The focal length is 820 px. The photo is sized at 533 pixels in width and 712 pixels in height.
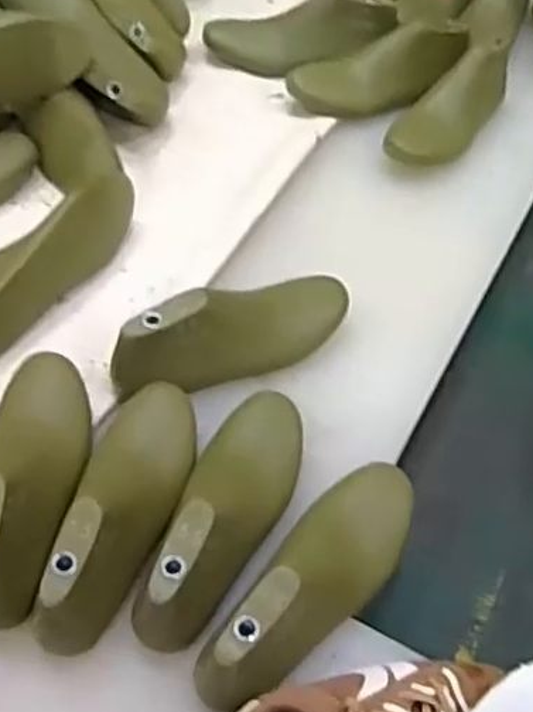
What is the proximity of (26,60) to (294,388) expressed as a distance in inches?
16.62

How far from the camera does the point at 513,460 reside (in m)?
0.747

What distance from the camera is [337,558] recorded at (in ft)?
1.823

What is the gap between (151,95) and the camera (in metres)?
0.917

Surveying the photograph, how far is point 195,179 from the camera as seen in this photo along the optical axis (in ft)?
2.935

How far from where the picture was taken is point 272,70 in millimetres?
1009

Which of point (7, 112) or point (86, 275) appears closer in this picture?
point (86, 275)

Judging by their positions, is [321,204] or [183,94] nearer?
[321,204]

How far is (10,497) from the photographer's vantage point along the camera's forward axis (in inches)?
21.85

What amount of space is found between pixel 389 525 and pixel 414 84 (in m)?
0.583

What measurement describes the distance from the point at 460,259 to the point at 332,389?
0.758 feet

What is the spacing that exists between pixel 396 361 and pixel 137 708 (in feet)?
1.286

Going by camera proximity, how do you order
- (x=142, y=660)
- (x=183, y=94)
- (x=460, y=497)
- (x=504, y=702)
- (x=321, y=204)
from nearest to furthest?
(x=504, y=702), (x=142, y=660), (x=460, y=497), (x=321, y=204), (x=183, y=94)

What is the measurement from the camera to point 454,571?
26.85 inches

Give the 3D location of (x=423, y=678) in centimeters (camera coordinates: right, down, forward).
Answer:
(10.5, 21.5, 52.5)

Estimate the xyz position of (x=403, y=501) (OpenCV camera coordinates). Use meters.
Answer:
(0.106, 0.113, 0.624)

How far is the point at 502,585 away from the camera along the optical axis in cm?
67.4

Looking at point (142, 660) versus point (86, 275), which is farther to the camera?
point (86, 275)

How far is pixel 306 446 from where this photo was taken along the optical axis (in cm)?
67.4

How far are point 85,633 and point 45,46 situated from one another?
569 mm

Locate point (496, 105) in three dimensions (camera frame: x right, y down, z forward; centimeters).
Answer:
(26.9, -28.7, 100.3)

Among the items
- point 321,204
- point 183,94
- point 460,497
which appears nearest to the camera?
point 460,497

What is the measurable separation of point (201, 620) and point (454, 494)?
0.279 metres
